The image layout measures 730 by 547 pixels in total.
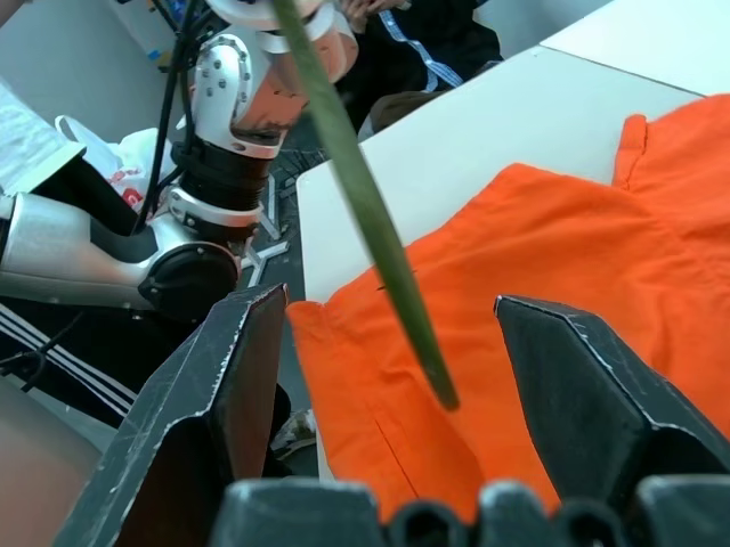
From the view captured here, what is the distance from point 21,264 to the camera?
26.8 cm

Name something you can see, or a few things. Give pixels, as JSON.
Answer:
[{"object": "green wire", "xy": [367, 205]}]

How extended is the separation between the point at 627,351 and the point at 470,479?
7.07 inches

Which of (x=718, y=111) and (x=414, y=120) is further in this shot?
(x=414, y=120)

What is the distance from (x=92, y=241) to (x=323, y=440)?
7.89 inches

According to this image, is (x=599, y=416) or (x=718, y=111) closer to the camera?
(x=599, y=416)

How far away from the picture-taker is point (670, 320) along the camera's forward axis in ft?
0.79

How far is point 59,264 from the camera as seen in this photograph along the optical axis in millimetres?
280

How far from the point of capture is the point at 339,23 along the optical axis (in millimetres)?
249

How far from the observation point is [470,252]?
1.158ft

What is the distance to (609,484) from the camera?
2.50 inches

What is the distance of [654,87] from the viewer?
0.41 metres

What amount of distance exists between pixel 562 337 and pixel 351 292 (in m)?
0.32

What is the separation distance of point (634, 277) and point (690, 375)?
0.07 m

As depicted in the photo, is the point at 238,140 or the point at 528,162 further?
the point at 528,162

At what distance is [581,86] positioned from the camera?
479 mm

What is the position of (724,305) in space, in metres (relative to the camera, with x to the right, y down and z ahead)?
(0.190, 0.017, 0.231)

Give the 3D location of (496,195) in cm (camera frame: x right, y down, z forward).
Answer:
(11.6, -6.5, 37.7)
